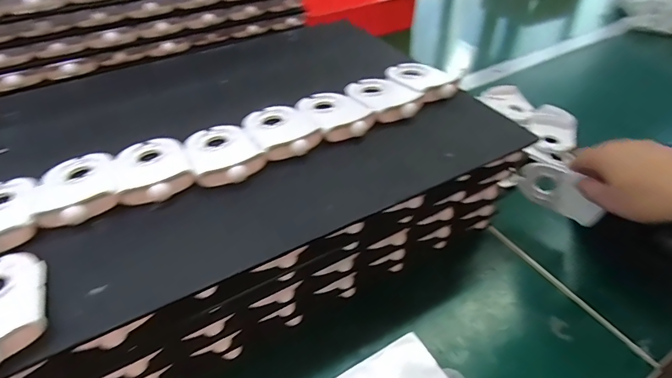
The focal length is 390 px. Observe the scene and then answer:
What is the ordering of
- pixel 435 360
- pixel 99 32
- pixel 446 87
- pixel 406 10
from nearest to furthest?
pixel 435 360 < pixel 446 87 < pixel 99 32 < pixel 406 10

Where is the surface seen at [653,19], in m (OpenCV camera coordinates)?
(0.814, -0.436, 1.005)

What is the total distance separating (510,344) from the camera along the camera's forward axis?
363 mm

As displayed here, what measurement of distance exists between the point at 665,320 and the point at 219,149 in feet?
1.526

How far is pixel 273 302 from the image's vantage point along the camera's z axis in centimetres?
32.7

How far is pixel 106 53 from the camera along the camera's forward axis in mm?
506

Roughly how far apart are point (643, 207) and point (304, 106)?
1.083 ft

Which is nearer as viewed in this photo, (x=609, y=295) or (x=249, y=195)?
(x=249, y=195)

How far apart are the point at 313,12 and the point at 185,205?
0.996 metres

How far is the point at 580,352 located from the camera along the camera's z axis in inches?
14.19

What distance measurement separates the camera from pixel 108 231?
29.1 centimetres

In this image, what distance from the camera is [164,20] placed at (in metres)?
0.513

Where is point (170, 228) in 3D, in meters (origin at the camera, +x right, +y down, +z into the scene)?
(-0.125, 0.030, 0.297)

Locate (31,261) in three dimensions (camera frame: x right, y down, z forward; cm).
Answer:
(-20.9, 5.0, 26.8)

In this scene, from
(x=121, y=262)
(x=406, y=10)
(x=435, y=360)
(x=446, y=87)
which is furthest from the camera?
(x=406, y=10)

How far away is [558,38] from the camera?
2.162 metres

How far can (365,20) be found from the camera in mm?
1058

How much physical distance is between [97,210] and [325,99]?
0.771ft

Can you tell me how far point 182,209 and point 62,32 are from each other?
0.333 meters

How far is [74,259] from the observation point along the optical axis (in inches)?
10.66

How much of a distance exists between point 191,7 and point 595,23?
6.249 ft

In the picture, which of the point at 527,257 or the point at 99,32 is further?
the point at 99,32
